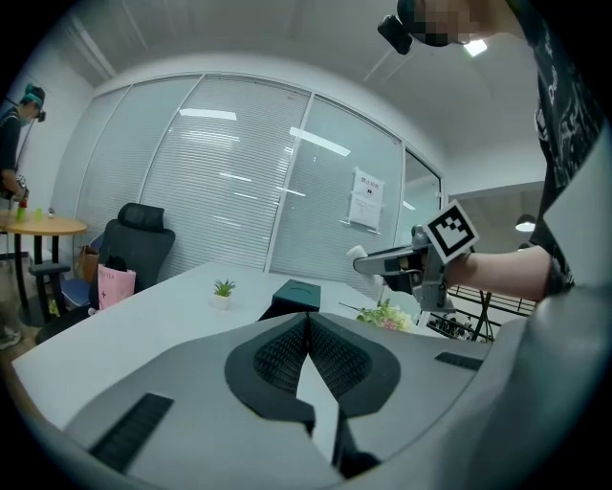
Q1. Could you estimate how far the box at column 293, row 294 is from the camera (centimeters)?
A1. 47.9 cm

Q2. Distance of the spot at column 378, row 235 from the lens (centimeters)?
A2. 124.1 cm

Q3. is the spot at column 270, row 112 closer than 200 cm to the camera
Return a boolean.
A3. true

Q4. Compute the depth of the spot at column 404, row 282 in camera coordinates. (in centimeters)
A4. 21.5 cm

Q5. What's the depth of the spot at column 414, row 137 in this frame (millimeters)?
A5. 1381 mm

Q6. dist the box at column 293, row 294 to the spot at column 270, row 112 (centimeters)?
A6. 136.7 cm

